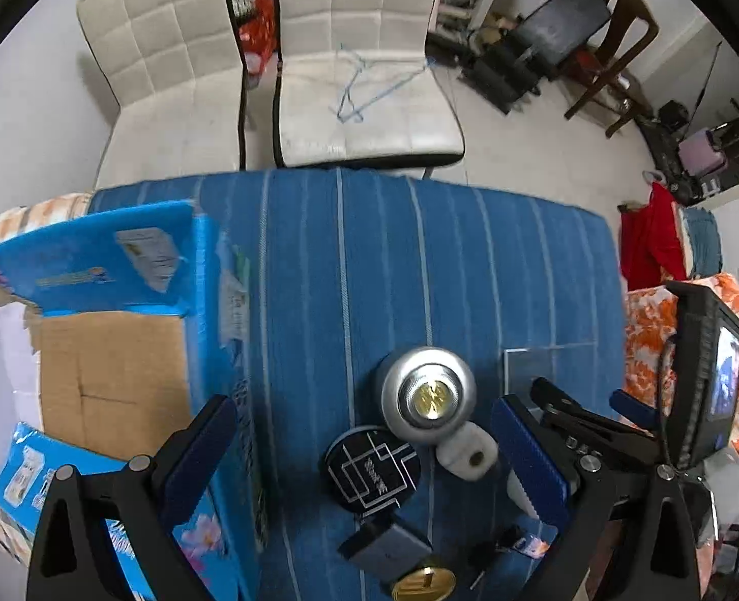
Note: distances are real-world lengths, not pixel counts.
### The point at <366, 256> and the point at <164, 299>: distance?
0.165 m

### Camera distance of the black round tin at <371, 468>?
0.208 m

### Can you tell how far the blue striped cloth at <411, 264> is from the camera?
0.248 m

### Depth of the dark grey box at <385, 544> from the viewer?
0.197 m

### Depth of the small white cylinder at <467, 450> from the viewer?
0.217 m

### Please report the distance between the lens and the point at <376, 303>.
0.241 m

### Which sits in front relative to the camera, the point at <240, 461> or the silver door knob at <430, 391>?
The point at <240, 461>

